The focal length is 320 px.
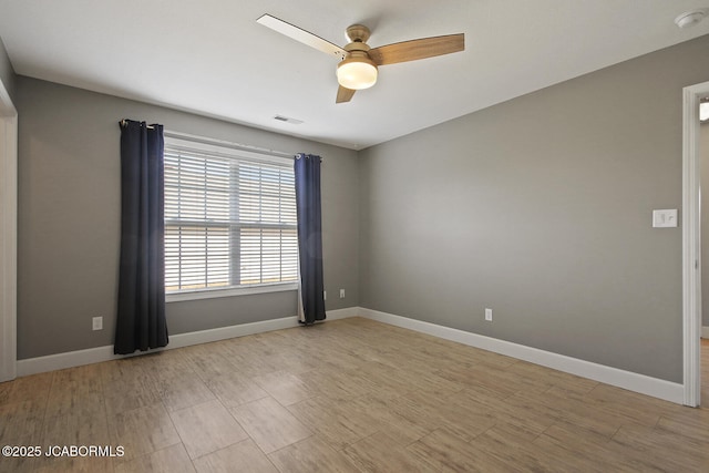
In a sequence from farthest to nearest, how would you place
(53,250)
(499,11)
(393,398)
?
(53,250) → (393,398) → (499,11)

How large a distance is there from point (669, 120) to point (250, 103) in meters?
3.60

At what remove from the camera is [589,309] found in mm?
2752

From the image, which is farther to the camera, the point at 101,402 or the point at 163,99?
the point at 163,99

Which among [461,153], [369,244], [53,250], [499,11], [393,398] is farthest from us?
[369,244]

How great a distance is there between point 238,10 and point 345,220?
3245 mm

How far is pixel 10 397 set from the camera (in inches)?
94.1

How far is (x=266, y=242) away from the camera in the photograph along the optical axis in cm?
428

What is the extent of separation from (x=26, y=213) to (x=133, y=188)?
0.82 metres

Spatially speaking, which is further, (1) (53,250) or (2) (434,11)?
(1) (53,250)

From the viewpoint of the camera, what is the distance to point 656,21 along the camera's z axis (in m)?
2.10

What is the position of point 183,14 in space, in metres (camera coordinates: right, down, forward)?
(-1.10, -1.42, 2.07)

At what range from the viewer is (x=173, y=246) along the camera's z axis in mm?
3564

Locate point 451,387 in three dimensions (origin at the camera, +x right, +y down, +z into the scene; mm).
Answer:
(778, 1209, 2592)

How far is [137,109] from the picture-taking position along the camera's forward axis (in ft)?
11.0

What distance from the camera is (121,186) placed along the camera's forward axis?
322cm

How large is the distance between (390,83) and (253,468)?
9.83 ft

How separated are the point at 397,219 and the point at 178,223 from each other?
2.73 m

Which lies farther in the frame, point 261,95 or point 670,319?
point 261,95

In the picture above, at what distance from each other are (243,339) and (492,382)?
274 cm

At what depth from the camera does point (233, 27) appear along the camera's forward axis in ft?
7.18

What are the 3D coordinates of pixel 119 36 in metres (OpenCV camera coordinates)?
(-1.65, -1.41, 2.27)

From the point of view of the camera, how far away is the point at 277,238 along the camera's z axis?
14.3 ft
